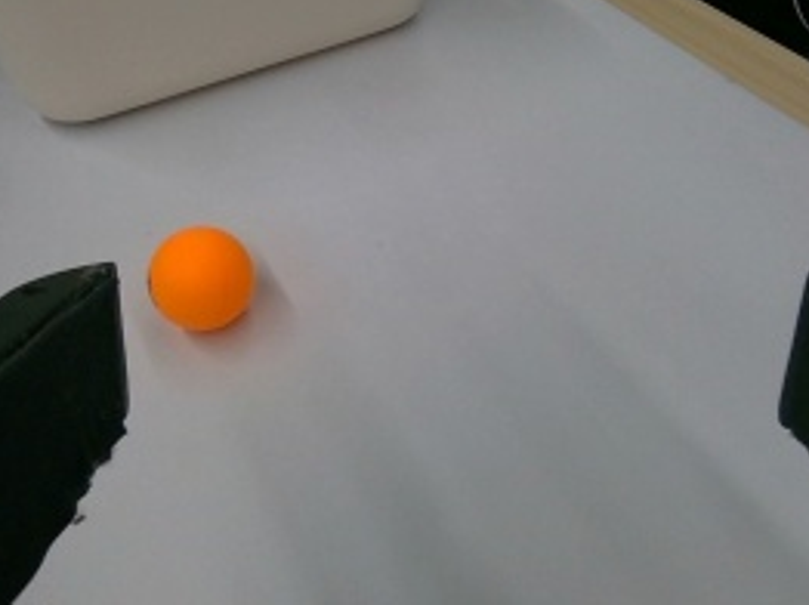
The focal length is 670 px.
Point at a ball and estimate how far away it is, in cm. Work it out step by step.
Location: (202, 279)
Edges: (149, 279), (254, 279)
Size in the image = 254 - 149 = 105 px
Real size ≈ 3.8 cm
Depth = focal length · real size / size in the image = 670 · 3.8 / 105 = 24.2 cm
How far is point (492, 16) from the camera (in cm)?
42.9
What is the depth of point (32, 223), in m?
0.307
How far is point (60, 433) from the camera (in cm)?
6.6
